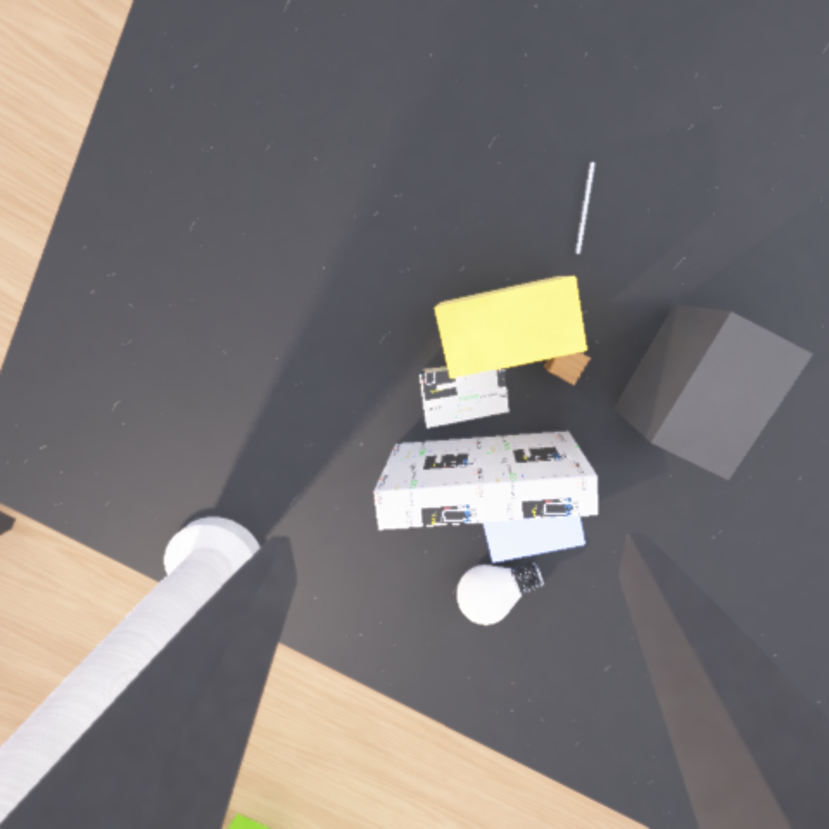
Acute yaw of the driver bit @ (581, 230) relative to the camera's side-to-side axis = 85 degrees
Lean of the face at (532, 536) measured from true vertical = 90 degrees
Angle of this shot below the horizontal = 74 degrees
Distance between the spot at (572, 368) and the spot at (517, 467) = 10.2 centimeters
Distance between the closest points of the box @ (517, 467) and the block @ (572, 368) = 4.9 centimeters
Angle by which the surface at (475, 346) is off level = 0 degrees
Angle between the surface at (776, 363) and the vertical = 90 degrees
